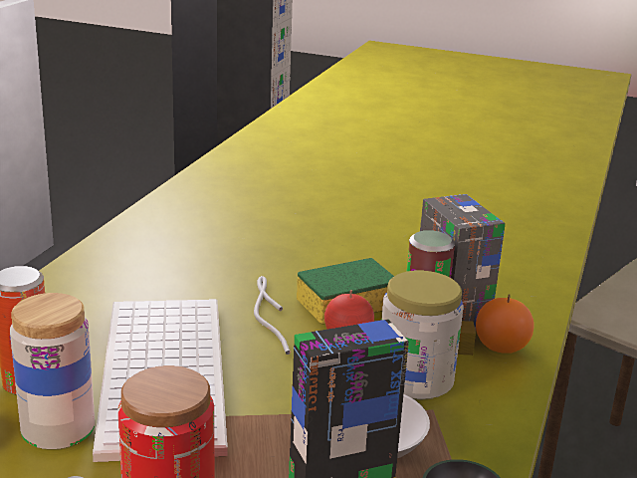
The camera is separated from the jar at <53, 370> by 897 millimetres.
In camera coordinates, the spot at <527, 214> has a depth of 1535 millimetres.
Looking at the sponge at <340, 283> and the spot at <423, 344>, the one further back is the sponge at <340, 283>.
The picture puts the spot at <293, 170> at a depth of 1666 millimetres.
